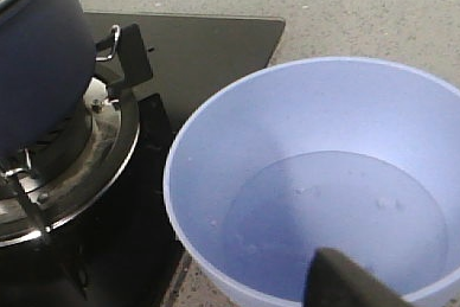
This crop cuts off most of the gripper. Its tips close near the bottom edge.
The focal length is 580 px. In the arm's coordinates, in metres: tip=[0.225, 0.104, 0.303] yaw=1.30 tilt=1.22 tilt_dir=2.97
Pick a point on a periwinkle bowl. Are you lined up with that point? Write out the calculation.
Periwinkle bowl: pixel (340, 186)
Spot straight below the gripper: below the image
Gap right in the image ≈ 0.066 m
Gap up in the image ≈ 0.152 m
Image right, in the arm's axes = (cos(yaw), sin(yaw)) = (cos(1.30), sin(1.30)) = (0.267, 0.964)
Image up, in the arm's axes = (-sin(yaw), cos(yaw)) = (-0.964, 0.267)
Move = gap right · image right + gap up · image up = 0.066 · (0.267, 0.964) + 0.152 · (-0.964, 0.267) = (-0.129, 0.104) m
Goal = tip + move = (0.225, 0.104) + (-0.129, 0.104) = (0.096, 0.208) m
Length of the move = √((-0.129)² + 0.104²) = 0.166 m
Lined up (within 0.02 m)? 0.166 ≥ 0.02, so no
